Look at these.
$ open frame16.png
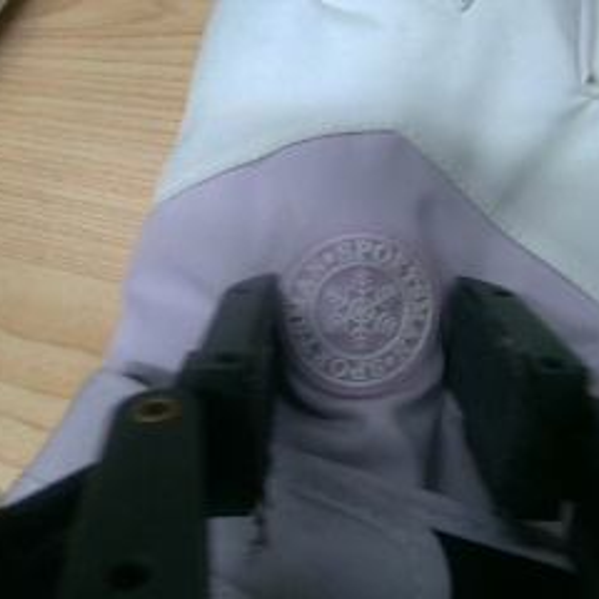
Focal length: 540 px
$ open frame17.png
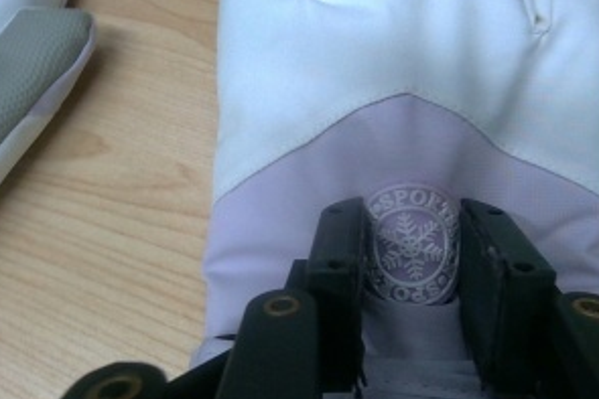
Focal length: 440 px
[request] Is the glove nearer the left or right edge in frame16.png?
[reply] right
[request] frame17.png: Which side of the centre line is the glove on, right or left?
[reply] left
